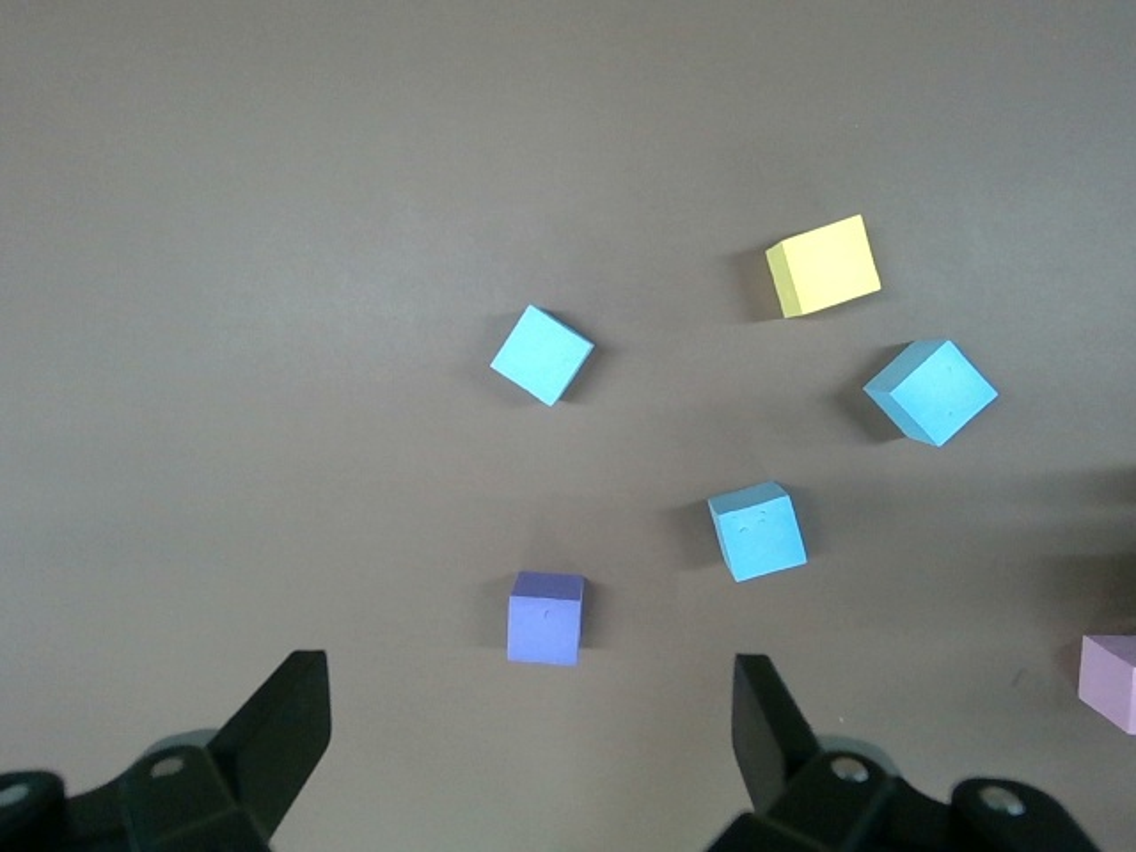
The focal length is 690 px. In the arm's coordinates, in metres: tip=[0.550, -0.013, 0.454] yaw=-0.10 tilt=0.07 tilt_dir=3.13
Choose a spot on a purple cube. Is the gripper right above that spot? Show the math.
Purple cube: pixel (545, 602)
Where the gripper would land: (597, 454)
Error right in the picture ~ -0.044 m
Error up in the picture ~ -0.118 m
Picture right, in the arm's axes = (cos(yaw), sin(yaw)) = (cos(-0.10), sin(-0.10)) = (0.995, -0.100)
Picture up, in the arm's axes = (-sin(yaw), cos(yaw)) = (0.100, 0.995)
Move = error right * picture right + error up * picture up = -0.044 * (0.995, -0.100) + (-0.118) * (0.100, 0.995) = (-0.056, -0.113) m
New position = tip + move = (0.550, -0.013) + (-0.056, -0.113) = (0.494, -0.126) m
Length of the move = sqrt((-0.056)**2 + (-0.113)**2) = 0.126 m
Lined up (within 0.02 m)? 0.126 >= 0.02, so no
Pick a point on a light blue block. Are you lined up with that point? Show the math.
Light blue block: pixel (755, 519)
Where the gripper would land: (597, 454)
Error right in the picture ~ 0.129 m
Error up in the picture ~ -0.047 m
Picture right, in the arm's axes = (cos(yaw), sin(yaw)) = (cos(-0.10), sin(-0.10)) = (0.995, -0.100)
Picture up, in the arm's axes = (-sin(yaw), cos(yaw)) = (0.100, 0.995)
Move = error right * picture right + error up * picture up = 0.129 * (0.995, -0.100) + (-0.047) * (0.100, 0.995) = (0.124, -0.060) m
New position = tip + move = (0.550, -0.013) + (0.124, -0.060) = (0.674, -0.073) m
Length of the move = sqrt(0.124**2 + (-0.060)**2) = 0.138 m
Lined up (within 0.02 m)? 0.138 >= 0.02, so no
